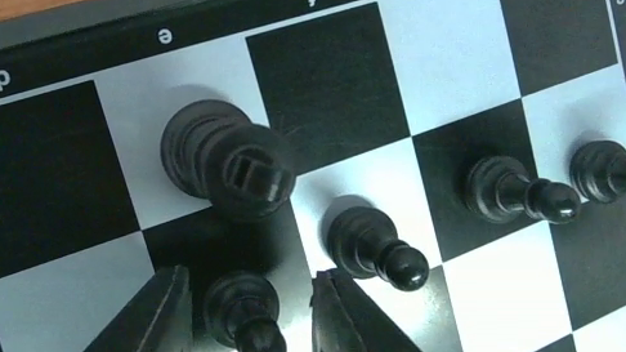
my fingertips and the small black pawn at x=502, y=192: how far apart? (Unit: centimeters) Something like 6.0cm.
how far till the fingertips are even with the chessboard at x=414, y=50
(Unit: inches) That'd be 1.5in.
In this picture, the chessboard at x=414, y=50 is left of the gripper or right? That's right.
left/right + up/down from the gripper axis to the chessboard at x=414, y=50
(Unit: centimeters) Move 3.6cm to the right and 3.7cm up.
